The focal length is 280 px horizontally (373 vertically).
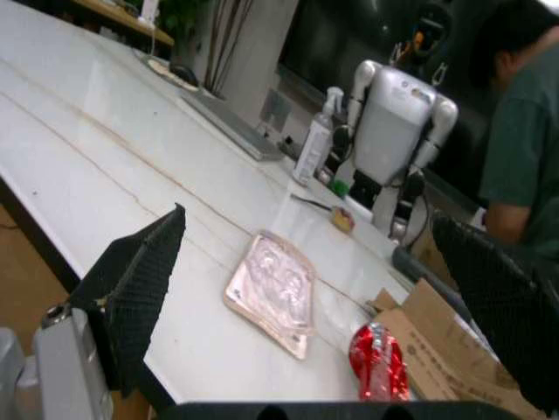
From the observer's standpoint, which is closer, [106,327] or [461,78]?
[106,327]

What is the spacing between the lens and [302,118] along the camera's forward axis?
2641 millimetres

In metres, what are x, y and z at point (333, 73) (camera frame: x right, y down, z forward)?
(0.471, -0.867, 2.360)

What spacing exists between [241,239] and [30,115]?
323 mm

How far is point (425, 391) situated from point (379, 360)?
110 millimetres

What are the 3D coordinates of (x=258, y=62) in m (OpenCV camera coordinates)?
(-0.172, -1.087, 2.754)

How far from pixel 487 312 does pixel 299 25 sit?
2.639 metres

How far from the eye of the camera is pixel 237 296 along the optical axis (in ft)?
1.081

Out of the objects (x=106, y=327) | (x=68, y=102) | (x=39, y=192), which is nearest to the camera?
(x=106, y=327)

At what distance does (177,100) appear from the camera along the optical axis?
0.808 m

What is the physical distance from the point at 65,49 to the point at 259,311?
67.6 centimetres

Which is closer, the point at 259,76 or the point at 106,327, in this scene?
the point at 106,327

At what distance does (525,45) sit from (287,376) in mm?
1081

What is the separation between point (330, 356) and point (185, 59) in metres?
3.254

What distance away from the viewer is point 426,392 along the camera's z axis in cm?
35.9

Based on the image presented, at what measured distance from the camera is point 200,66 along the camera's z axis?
10.080 ft

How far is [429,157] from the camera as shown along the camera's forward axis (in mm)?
944

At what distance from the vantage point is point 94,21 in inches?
56.94

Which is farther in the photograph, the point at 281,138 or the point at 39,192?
the point at 281,138

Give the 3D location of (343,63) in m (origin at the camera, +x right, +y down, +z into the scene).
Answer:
(0.548, -0.910, 2.315)

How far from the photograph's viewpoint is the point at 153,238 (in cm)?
9.2

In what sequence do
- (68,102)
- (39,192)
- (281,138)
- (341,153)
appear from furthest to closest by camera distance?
(281,138) > (341,153) > (68,102) > (39,192)

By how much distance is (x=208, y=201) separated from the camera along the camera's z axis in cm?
46.9
